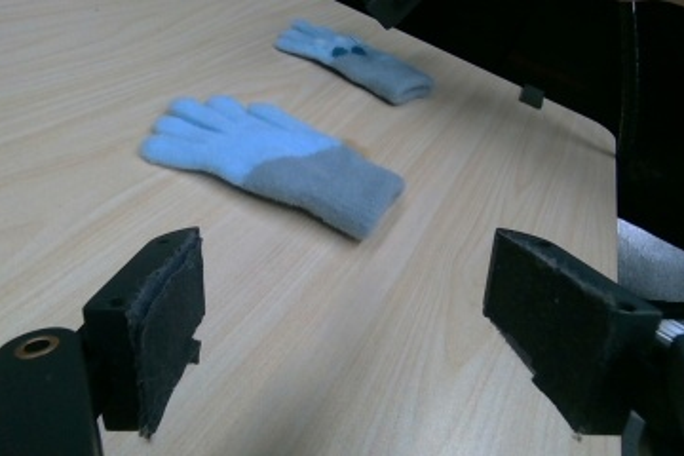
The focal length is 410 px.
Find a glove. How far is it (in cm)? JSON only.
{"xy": [249, 145], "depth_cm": 21.8}
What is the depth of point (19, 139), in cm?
19.5
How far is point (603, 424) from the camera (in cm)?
7.0
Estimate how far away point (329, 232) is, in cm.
20.1
